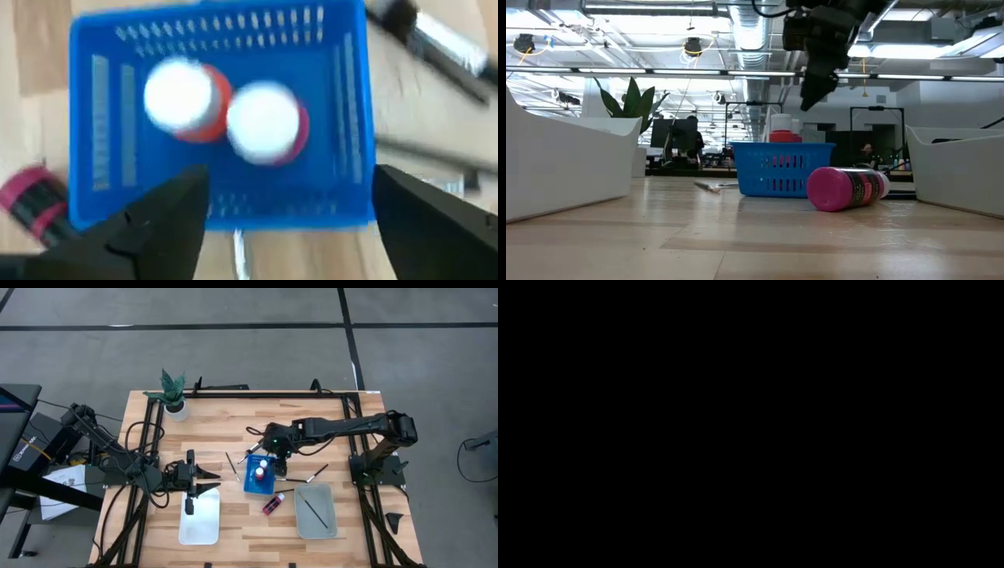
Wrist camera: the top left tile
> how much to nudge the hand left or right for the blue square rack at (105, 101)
10.0 centimetres to the left
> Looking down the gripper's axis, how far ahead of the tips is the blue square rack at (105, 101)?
around 11.6 centimetres
